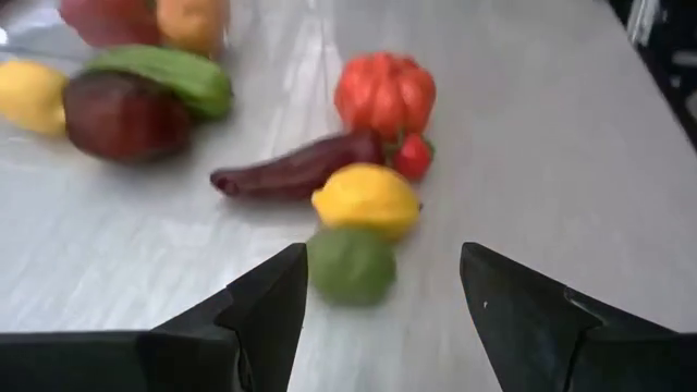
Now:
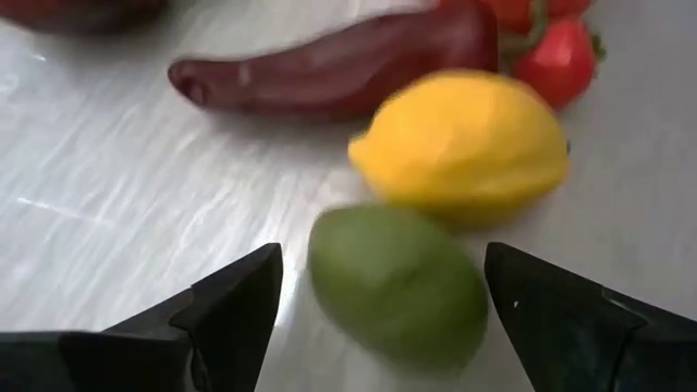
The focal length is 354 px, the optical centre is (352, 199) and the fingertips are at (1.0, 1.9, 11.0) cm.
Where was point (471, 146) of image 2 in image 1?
[372, 196]
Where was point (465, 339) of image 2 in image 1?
[385, 279]
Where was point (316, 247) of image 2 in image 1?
[311, 252]
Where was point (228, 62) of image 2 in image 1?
[247, 169]
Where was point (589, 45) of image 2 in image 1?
[426, 146]
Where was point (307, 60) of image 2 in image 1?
[290, 164]
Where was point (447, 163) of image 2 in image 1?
[361, 205]
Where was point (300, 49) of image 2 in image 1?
[287, 158]
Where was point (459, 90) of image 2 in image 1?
[364, 171]
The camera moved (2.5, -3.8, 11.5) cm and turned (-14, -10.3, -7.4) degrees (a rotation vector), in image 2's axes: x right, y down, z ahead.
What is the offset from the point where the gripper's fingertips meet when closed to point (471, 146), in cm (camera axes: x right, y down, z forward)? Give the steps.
Same point in image 1: (372, 196)
Lens distortion: small
Without the rotation = (372, 196) rotated by (14, 10.3, 7.4) degrees = (445, 113)
Disparity in y = 113 - 146 = -33 px
Pixels from centre = 113 - 199 = -86 px
Depth = (focal length · move down - pixels from centre · move ahead) / disparity = (354 · (-3.8) - (-86) · 11.5) / (-33) = (-1345.2 - (-989)) / (-33) = -356.2 / (-33) = 10.8 cm
Right of the camera = (x - centre x) · depth / focal length = (471 - 352) · 10.8 / 354 = 3.6 cm
Down from the camera = (y - centre y) · depth / focal length = (146 - 199) · 10.8 / 354 = -1.6 cm
From the fingertips = (right, down, depth) - fingertips = (3.6, -1.6, 10.8) - (1.0, 1.9, 11.0) = (2.6, -3.5, -0.2) cm
Would the fingertips close on that exact spot? no
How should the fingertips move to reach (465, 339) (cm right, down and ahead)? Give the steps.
Same point in image 1: (385, 279)
Lens distortion: small
Without the rotation = (385, 279) rotated by (14, 10.3, 7.4) degrees = (444, 200)
Disparity in y = 200 - 339 = -139 px
Pixels from centre = 200 - 199 = 1 px
Depth = (focal length · move down - pixels from centre · move ahead) / disparity = (354 · (-3.8) - 1 · 11.5) / (-139) = (-1345.2 - 11.5) / (-139) = -1356.7 / (-139) = 9.8 cm
Right of the camera = (x - centre x) · depth / focal length = (465 - 352) · 9.8 / 354 = 3.1 cm
Down from the camera = (y - centre y) · depth / focal length = (339 - 199) · 9.8 / 354 = 3.9 cm
From the fingertips = (right, down, depth) - fingertips = (3.1, 3.9, 9.8) - (1.0, 1.9, 11.0) = (2.1, 2.0, -1.2) cm
Would the fingertips close on that exact spot? maybe
